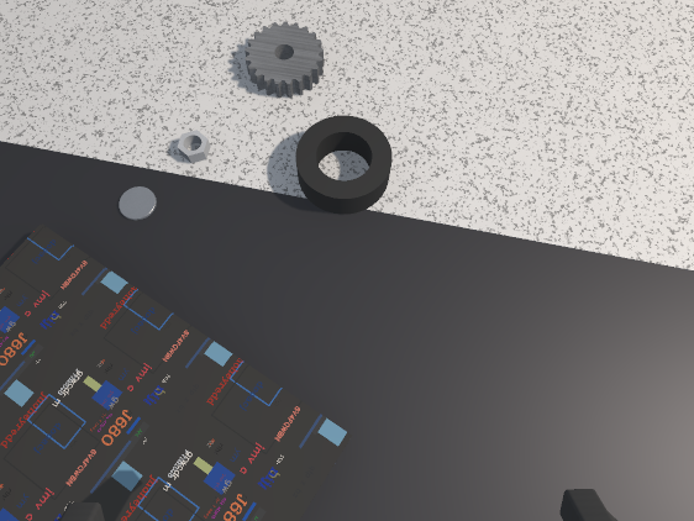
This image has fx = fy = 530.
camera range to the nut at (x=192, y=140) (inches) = 12.7
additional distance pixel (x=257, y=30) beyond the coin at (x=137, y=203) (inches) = 2.0
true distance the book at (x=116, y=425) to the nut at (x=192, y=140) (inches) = 6.6
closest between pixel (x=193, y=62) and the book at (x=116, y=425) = book at (x=116, y=425)
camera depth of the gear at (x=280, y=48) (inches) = 13.5
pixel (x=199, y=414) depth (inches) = 10.0
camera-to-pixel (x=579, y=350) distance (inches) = 11.3
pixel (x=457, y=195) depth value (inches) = 12.5
